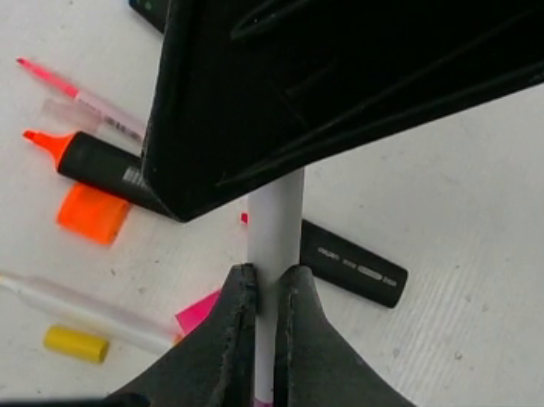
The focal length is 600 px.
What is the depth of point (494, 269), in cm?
35.6
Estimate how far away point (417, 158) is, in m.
0.372
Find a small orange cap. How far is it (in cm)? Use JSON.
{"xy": [89, 212], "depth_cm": 32.6}
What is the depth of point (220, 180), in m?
0.103
